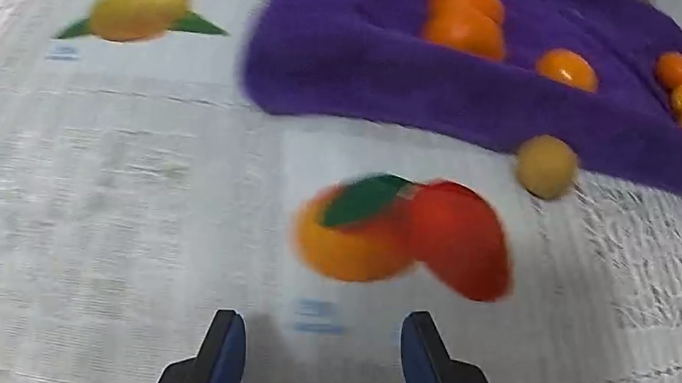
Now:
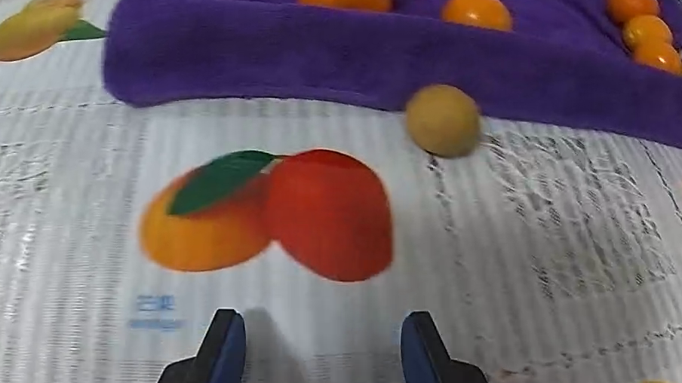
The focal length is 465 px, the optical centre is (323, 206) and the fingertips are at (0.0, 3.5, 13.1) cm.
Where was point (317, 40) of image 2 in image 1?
[451, 80]
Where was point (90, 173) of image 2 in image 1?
[228, 173]
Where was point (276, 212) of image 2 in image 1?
[418, 234]
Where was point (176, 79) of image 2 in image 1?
[315, 94]
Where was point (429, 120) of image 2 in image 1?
[544, 167]
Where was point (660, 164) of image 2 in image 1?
out of view
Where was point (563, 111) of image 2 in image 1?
[631, 168]
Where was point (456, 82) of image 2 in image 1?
[560, 135]
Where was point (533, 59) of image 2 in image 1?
[619, 121]
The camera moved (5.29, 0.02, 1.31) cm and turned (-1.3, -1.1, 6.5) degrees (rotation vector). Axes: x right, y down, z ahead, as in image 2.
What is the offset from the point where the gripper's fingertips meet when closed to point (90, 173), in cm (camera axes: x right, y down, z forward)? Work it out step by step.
In image 1: (228, 173)
Lens distortion: too large to triangulate
Depth by eye ≈ 15.3 cm
Right of the camera ≈ -8.4 cm
Down from the camera ≈ -1.2 cm
From the fingertips = (right, down, depth) - fingertips = (-8.4, -1.2, 15.3) - (0.0, 3.5, 13.1) = (-8.4, -4.7, 2.2) cm
Between the fingers? no
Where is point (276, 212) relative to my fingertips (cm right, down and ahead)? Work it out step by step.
In image 1: (418, 234)
Lens distortion: small
Corrected for the turn = (418, 234) rotated by (1.3, 1.1, -6.5) degrees = (429, 212)
Shift in x = 429 - 276 = 153 px
Pixels from centre = 429 - 323 = 106 px
Depth = (focal length · move right - pixels from centre · move ahead) / shift = (465 · 5.29 - 106 · 1.31) / 153 = (2459.85 - 138.86) / 153 = 2320.99 / 153 = 15.2 cm
Right of the camera = (x - centre x) · depth / focal length = (276 - 323) · 15.2 / 465 = -1.5 cm
Down from the camera = (y - centre y) · depth / focal length = (212 - 206) · 15.2 / 465 = 0.2 cm
From the fingertips = (right, down, depth) - fingertips = (-1.5, 0.2, 15.2) - (0.0, 3.5, 13.1) = (-1.5, -3.3, 2.1) cm
Between the fingers? no
